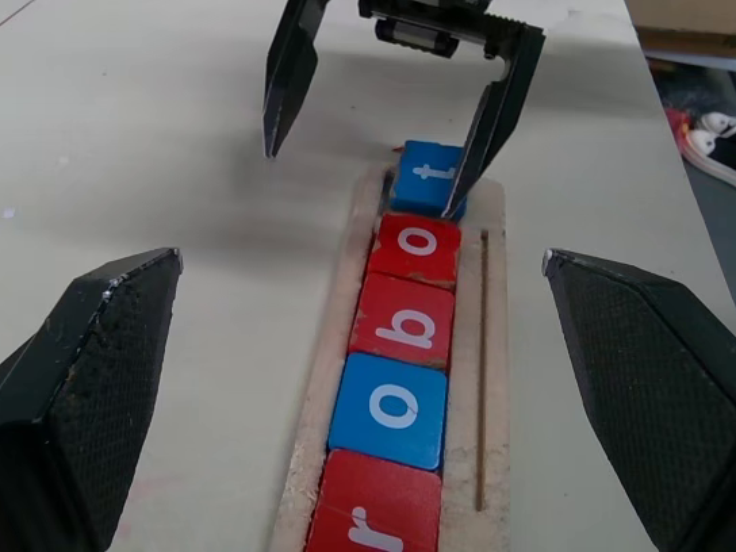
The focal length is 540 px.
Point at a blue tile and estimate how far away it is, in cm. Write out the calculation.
Location: (388, 413)
Opposite edges: (338, 399), (442, 422)
Size in pixels = √((442 − 338)² + (422 − 399)²) = 107 px
True size ≈ 2.9 cm
Depth = focal length × true size / size in pixels = 540 × 2.9 / 107 = 14.6 cm
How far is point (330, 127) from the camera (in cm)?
25.6
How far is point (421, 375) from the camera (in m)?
0.155
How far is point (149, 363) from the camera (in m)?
0.084
